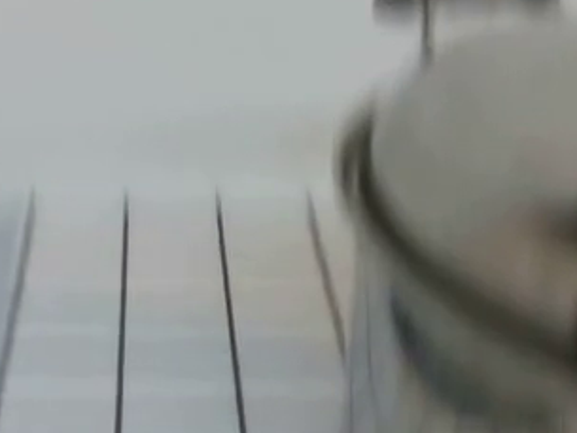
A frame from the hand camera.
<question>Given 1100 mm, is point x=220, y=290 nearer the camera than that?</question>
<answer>yes</answer>
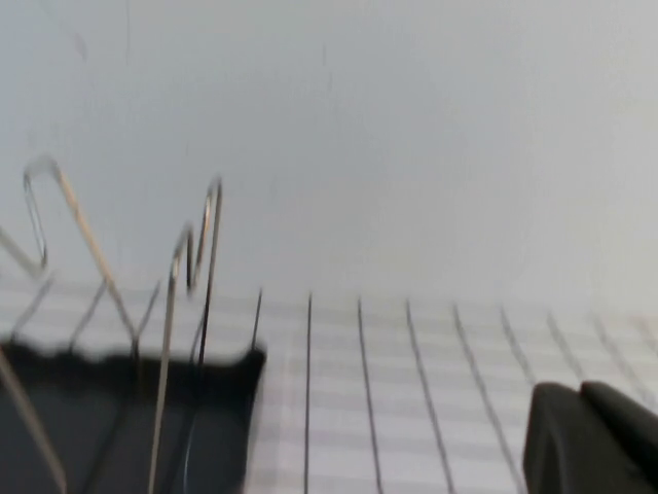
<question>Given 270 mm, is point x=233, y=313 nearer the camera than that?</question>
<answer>no</answer>
